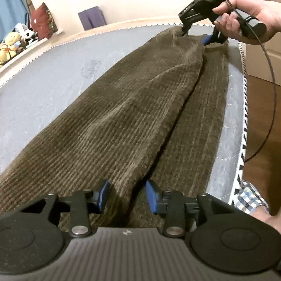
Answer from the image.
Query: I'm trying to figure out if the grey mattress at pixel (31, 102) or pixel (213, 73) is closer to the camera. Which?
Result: Pixel (213, 73), it seems.
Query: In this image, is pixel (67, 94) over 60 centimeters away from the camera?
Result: No
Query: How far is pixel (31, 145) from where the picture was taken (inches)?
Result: It's roughly 7.7 inches from the lens.
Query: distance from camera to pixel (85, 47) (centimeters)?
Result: It's roughly 74.0 centimeters from the lens.
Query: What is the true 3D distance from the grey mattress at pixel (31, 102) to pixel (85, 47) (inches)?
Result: roughly 19.8 inches
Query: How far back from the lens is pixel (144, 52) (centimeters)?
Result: It's roughly 38.7 centimeters from the lens.
